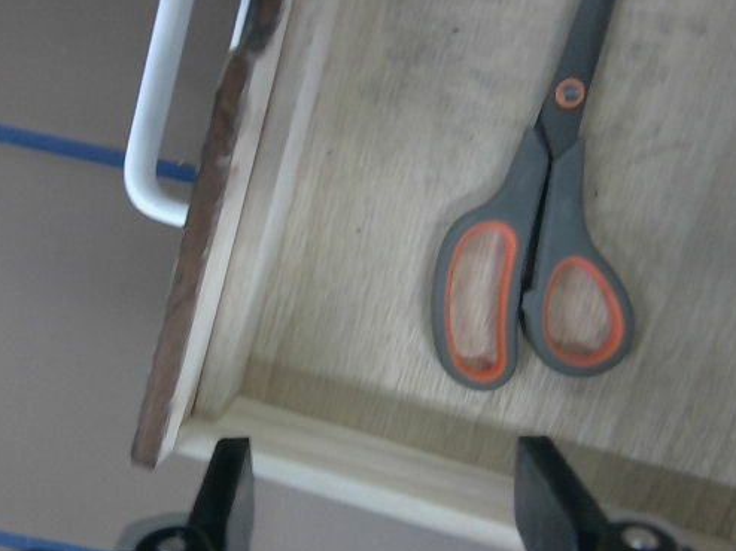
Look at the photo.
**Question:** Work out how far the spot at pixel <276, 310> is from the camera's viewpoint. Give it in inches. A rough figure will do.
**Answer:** 11

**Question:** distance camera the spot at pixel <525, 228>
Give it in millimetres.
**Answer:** 269

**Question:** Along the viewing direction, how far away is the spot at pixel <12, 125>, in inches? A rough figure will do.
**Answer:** 15

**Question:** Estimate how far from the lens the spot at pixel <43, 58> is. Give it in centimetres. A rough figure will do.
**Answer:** 37

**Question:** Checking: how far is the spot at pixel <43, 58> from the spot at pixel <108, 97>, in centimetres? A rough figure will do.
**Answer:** 4

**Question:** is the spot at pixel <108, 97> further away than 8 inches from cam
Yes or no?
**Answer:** Yes.

